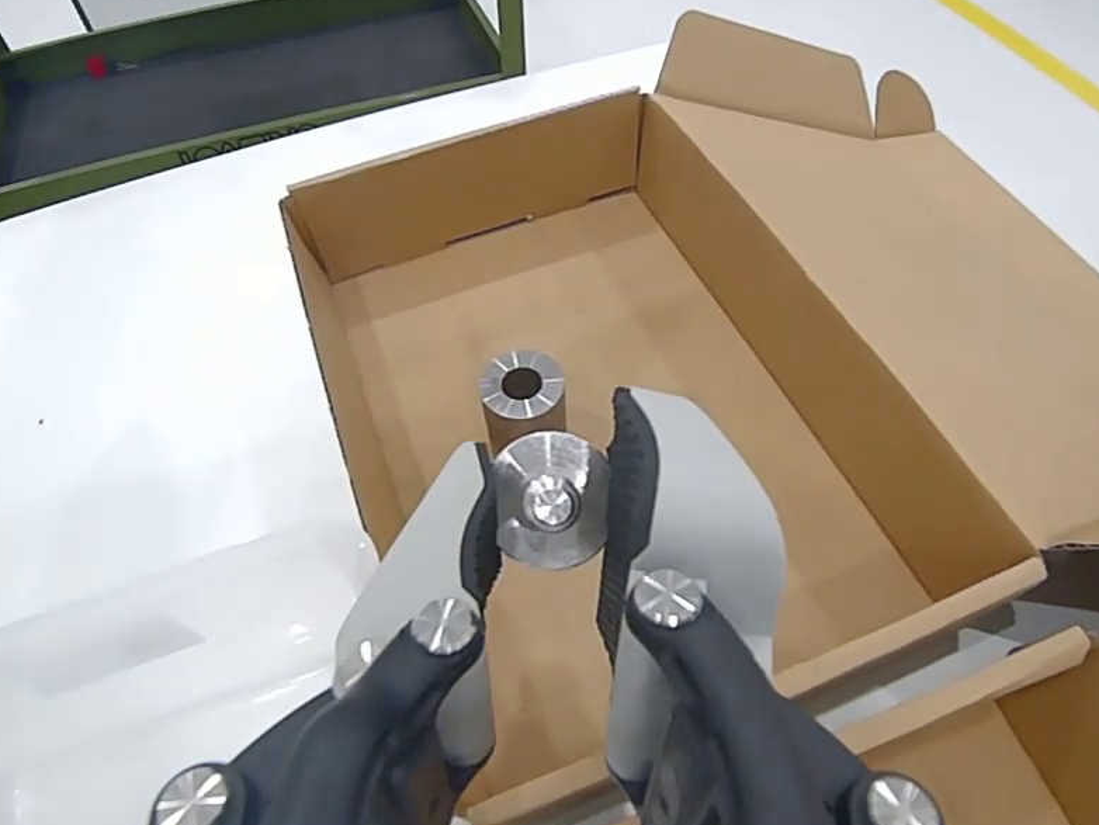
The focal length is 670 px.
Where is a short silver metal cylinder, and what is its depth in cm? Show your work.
Position in the image: (519, 384)
Edge pixels: (482, 405), (564, 393)
Apparent size = √((564 − 482)² + (405 − 393)²) = 83 px
True size ≈ 3.6 cm
Depth = focal length × true size ÷ apparent size = 670 × 3.6 ÷ 83 = 29.1 cm
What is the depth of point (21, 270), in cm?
42.7
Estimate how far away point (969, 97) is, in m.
1.524
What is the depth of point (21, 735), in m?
0.250
